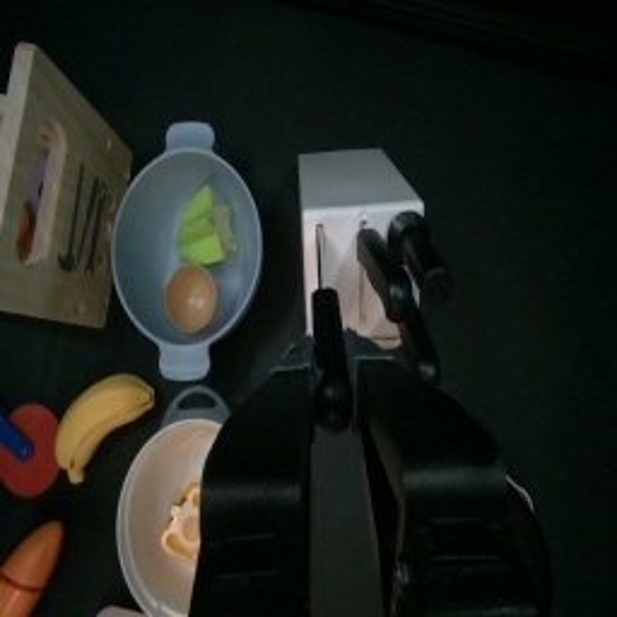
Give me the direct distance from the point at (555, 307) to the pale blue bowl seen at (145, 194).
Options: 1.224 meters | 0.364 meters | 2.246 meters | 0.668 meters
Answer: 0.364 meters
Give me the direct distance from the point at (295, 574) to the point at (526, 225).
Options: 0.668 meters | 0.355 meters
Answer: 0.355 meters
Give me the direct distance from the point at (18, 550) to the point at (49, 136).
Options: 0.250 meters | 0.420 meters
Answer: 0.250 meters
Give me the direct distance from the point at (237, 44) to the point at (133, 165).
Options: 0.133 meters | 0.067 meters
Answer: 0.133 meters
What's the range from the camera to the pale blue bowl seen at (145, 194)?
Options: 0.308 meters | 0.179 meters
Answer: 0.308 meters
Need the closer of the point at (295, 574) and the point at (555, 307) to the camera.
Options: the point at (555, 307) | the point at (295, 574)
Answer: the point at (295, 574)
